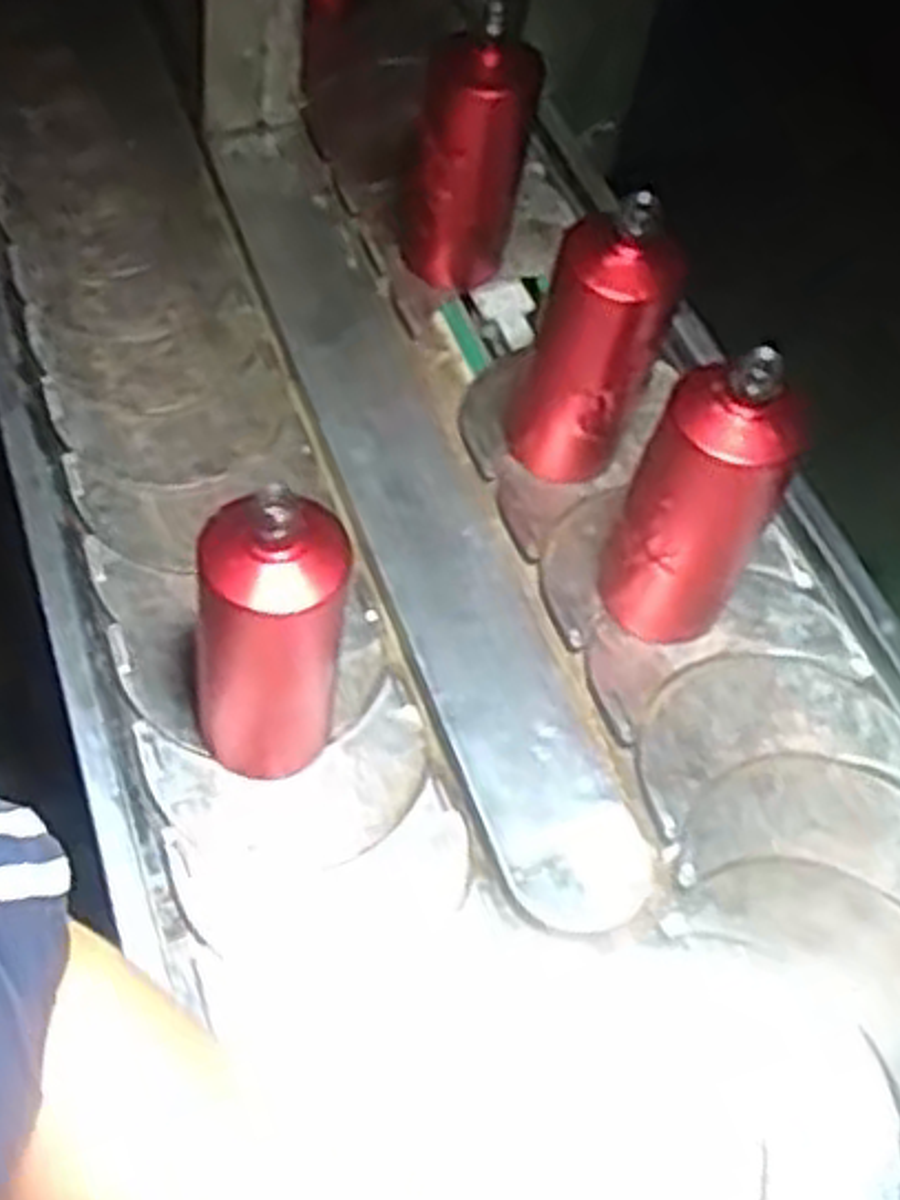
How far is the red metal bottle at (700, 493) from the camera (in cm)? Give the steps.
Edge pixels: (772, 347), (637, 640)
True size ≈ 20.4 cm
Apparent size = √((772 − 637)² + (640 − 347)²) = 323 px
Focal length ≈ 1370 px
Depth = focal length × true size ÷ apparent size = 1370 × 20.4 ÷ 323 = 86.5 cm
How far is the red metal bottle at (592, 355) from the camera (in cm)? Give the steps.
Edge pixels: (647, 190), (548, 482)
True size ≈ 21.4 cm
Apparent size = √((647 − 548)² + (482 − 190)²) = 308 px
Depth = focal length × true size ÷ apparent size = 1370 × 21.4 ÷ 308 = 95.2 cm
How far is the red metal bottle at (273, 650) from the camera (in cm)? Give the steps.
Edge pixels: (273, 486), (273, 779)
True size ≈ 17.1 cm
Apparent size = 779 − 486 = 293 px
Depth = focal length × true size ÷ apparent size = 1370 × 17.1 ÷ 293 = 80.0 cm
